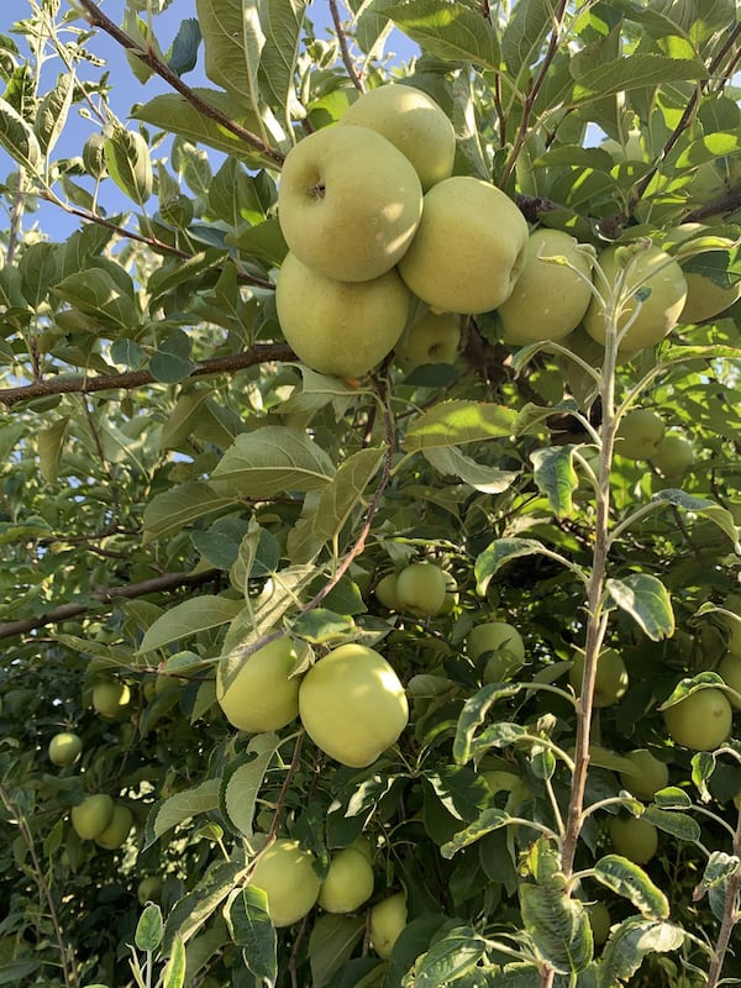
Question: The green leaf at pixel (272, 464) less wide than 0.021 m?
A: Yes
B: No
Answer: B: No

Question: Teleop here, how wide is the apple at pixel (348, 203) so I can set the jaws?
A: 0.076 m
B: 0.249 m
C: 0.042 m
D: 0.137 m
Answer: A: 0.076 m

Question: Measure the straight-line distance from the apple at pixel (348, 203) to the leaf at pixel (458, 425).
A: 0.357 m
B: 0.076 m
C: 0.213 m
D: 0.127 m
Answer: D: 0.127 m

